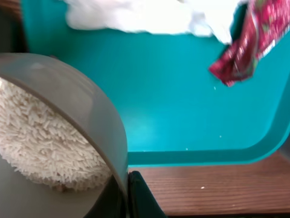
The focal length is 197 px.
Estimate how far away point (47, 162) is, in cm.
12.5
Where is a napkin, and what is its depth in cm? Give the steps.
Location: (132, 15)
Endpoints: (66, 22), (232, 22)
Span in pixels = 232 - 66 = 166 px
True span ≈ 15.0 cm
Distance from the camera = focal length · true span / span in pixels = 197 · 15.0 / 166 = 17.8 cm
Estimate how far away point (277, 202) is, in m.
0.328
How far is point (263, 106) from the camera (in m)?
0.244
